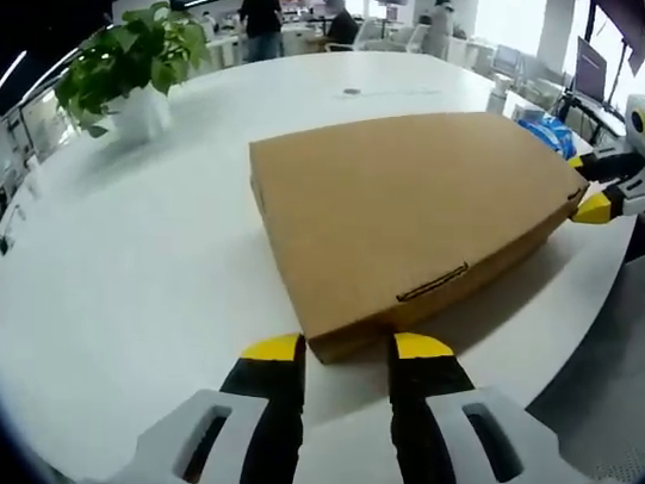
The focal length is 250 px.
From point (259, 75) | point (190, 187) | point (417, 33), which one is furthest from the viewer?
point (417, 33)

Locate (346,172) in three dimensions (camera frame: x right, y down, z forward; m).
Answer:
(0.014, -0.043, 0.149)

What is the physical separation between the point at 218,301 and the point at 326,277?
133mm

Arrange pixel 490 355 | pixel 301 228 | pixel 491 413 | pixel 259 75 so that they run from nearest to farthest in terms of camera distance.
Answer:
pixel 491 413 → pixel 301 228 → pixel 490 355 → pixel 259 75

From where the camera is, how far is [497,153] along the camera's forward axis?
0.164 metres

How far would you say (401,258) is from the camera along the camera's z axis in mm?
111

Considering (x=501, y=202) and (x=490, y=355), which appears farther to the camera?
(x=490, y=355)

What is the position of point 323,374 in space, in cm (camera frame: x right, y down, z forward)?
(-0.1, 9.4, 16.0)

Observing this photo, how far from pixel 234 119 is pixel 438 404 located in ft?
1.666

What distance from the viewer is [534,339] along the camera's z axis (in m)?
0.150

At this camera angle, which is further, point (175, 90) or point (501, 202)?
point (175, 90)

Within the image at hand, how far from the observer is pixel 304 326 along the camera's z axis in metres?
0.096

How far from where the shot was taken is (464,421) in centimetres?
4.6

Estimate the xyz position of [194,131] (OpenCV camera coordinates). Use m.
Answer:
(-0.255, -0.207, 0.412)

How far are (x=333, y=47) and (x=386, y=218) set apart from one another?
2.828 metres

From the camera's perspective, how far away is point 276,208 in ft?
0.442

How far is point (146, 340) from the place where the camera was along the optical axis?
0.173 metres

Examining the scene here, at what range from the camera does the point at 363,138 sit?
173mm

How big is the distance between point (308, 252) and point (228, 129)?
15.29 inches

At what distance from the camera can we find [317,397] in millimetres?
150

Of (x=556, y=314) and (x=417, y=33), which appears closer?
(x=556, y=314)

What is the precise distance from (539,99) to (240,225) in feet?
9.052

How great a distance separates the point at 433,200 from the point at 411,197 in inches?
0.51
